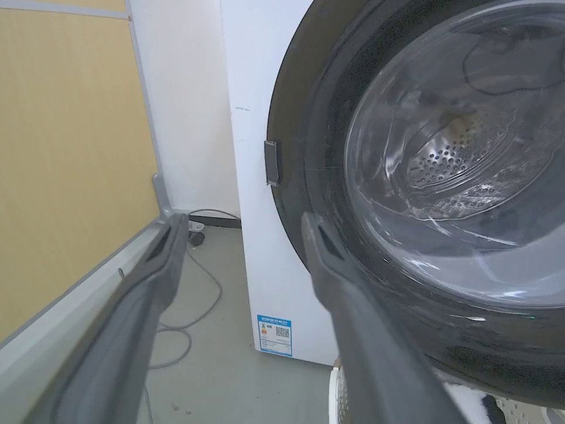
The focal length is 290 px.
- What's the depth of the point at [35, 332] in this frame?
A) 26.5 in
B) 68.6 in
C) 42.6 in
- A
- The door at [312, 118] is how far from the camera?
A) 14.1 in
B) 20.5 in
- A
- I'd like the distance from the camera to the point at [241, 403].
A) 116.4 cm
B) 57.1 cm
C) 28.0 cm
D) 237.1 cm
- B
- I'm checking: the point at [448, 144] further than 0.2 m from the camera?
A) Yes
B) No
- A
